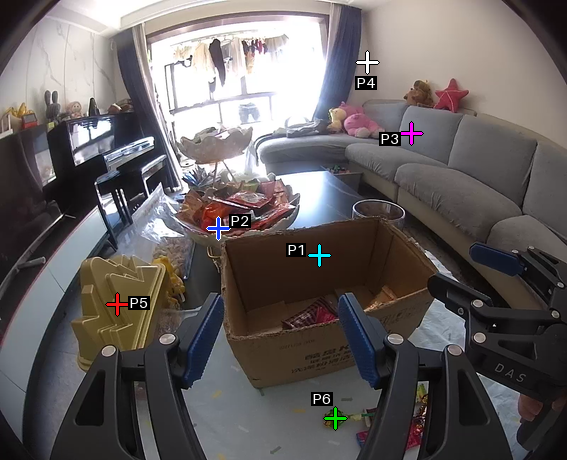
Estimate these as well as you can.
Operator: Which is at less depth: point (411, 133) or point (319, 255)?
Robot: Point (319, 255)
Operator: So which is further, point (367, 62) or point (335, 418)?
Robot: Point (367, 62)
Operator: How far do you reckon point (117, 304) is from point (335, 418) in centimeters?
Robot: Roughly 29.2 centimetres
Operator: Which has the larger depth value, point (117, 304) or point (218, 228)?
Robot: Point (218, 228)
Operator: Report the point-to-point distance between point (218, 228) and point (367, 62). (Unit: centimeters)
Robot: Roughly 303.2 centimetres
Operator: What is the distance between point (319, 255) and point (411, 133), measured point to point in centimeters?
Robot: Roughly 189.5 centimetres
